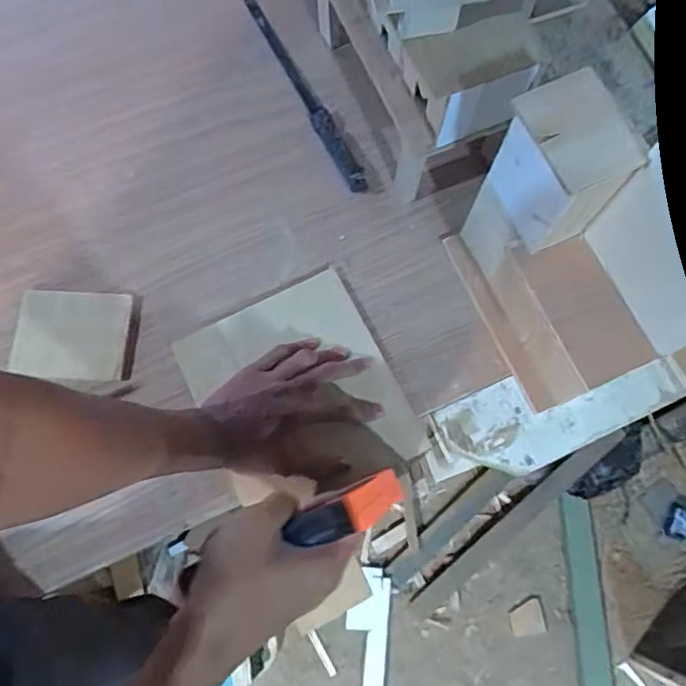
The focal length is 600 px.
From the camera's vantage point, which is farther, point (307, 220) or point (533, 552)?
point (533, 552)

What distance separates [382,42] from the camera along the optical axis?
588 millimetres

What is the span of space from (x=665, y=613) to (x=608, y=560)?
131mm

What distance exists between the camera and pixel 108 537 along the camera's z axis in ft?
1.749

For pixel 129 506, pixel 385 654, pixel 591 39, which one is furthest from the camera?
pixel 385 654

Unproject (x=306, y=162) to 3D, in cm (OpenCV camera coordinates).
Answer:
(-3.9, -19.3, 63.8)

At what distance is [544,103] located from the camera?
41.1 cm

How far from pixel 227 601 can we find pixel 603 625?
3.696ft

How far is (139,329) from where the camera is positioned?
58.5 cm

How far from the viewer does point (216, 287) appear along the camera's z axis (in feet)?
1.988

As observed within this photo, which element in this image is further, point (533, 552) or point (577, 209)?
point (533, 552)

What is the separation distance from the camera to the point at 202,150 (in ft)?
2.122

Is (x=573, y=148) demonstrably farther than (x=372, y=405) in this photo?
No

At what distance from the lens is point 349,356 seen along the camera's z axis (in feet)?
1.877

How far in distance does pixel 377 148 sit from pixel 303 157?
0.082 metres

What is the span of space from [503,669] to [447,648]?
11.4 cm

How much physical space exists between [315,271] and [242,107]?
0.211 m

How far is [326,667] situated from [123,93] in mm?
1062

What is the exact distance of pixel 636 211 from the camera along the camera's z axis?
1.573 ft

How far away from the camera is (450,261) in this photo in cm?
61.7

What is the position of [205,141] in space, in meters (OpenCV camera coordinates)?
(-0.150, -0.219, 0.651)

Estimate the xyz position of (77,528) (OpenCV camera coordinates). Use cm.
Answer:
(-23.8, 16.6, 53.5)

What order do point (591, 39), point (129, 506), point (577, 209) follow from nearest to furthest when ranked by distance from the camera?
point (577, 209), point (129, 506), point (591, 39)
